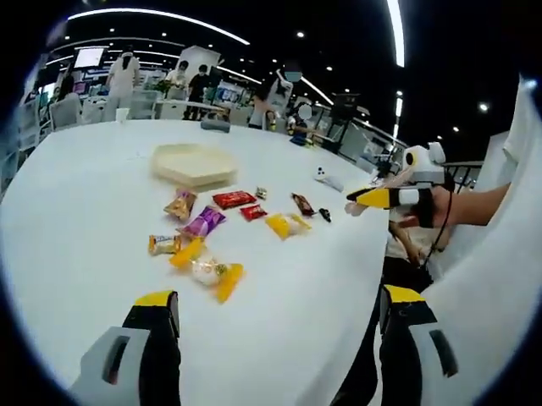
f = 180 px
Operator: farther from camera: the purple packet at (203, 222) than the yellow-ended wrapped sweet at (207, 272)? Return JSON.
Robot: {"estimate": true}
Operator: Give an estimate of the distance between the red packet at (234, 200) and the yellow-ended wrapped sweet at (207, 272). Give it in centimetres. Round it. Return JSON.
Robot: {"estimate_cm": 17}
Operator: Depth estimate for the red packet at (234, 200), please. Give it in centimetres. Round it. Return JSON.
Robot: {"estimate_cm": 32}
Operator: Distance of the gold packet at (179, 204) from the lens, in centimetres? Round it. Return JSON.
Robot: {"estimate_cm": 24}
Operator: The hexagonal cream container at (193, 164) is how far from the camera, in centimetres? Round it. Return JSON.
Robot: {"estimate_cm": 40}
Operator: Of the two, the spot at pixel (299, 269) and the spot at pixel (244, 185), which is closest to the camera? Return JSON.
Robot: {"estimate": "spot at pixel (299, 269)"}
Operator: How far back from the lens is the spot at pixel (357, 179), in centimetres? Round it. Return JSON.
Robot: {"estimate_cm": 105}
